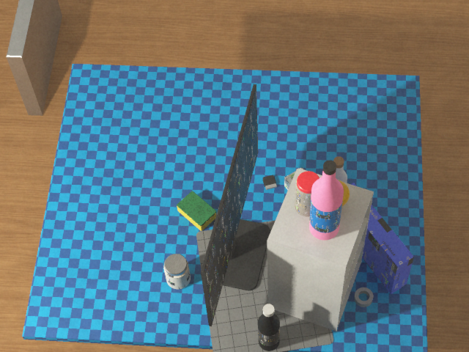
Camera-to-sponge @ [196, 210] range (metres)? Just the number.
3.02
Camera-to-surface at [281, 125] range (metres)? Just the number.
3.21
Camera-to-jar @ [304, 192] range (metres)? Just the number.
2.45
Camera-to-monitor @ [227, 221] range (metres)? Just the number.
2.66
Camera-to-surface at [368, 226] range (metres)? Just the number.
2.80
